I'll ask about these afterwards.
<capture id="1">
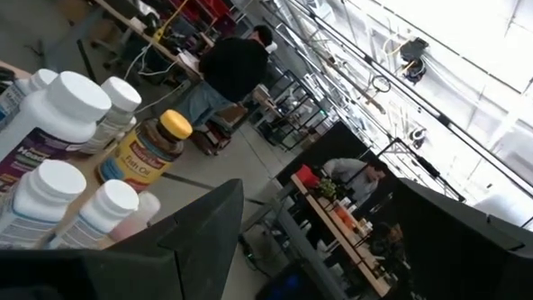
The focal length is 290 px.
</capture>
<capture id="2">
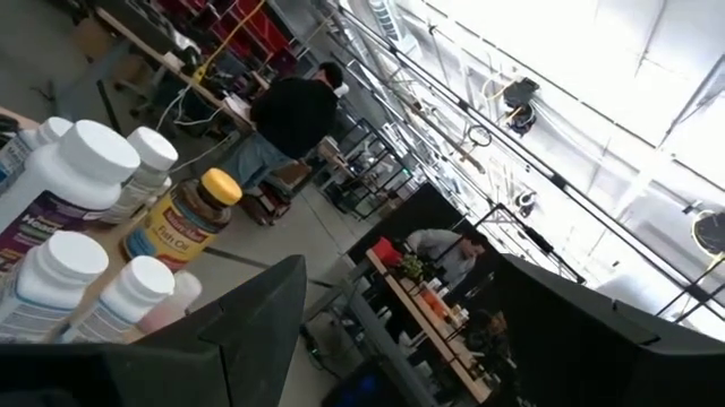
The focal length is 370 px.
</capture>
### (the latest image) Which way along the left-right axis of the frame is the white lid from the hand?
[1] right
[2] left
2

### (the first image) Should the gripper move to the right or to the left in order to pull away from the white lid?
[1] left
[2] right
2

